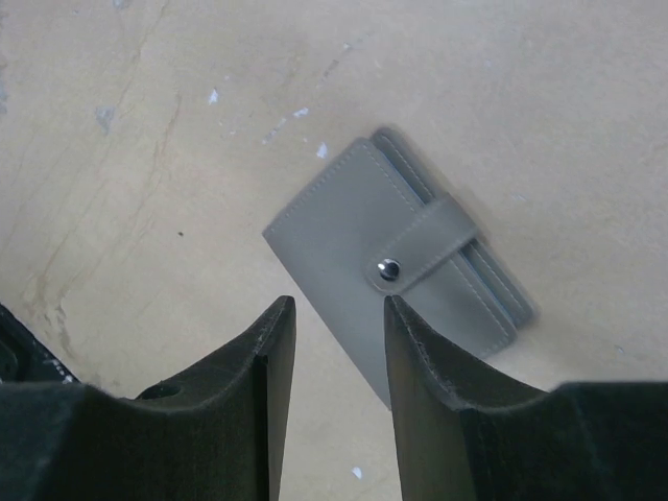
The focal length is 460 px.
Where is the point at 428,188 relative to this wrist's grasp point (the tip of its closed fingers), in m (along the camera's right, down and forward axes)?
(0.039, -0.044, 0.046)

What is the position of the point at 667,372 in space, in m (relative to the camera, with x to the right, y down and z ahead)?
(0.127, 0.046, 0.167)

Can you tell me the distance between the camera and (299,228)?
0.722 ft

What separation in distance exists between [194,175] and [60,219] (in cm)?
12.4

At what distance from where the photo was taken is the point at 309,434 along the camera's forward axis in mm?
243

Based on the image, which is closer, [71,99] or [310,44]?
[310,44]

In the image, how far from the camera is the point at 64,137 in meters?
0.30

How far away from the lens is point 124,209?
281 millimetres

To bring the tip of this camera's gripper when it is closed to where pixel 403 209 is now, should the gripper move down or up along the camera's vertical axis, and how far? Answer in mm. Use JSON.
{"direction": "up", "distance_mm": 35}

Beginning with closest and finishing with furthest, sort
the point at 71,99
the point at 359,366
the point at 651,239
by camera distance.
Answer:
the point at 651,239
the point at 359,366
the point at 71,99

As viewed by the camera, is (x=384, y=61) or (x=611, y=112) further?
(x=384, y=61)

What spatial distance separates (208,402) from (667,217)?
0.17 metres

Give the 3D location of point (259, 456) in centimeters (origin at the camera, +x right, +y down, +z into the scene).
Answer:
(-1.3, 3.7, 8.1)

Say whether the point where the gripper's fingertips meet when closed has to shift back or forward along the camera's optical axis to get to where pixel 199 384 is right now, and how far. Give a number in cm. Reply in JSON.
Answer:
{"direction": "back", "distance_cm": 7.2}

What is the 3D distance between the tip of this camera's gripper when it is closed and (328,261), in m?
0.07

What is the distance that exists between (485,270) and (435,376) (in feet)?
0.39

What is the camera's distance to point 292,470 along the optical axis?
0.822 ft

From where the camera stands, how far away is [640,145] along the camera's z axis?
163mm

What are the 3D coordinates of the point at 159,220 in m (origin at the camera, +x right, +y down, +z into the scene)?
(-0.103, -0.017, 0.270)

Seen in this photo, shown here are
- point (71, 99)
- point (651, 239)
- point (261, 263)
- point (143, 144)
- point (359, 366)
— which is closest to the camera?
point (651, 239)

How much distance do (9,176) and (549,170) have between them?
0.35 metres

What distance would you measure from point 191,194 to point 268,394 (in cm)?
19.0

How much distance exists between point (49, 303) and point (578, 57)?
35.4 cm

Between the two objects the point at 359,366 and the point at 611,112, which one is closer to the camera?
the point at 611,112

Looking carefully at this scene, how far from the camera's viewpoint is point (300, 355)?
0.24m

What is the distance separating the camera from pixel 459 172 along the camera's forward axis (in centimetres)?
19.2

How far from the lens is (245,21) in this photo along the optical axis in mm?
228
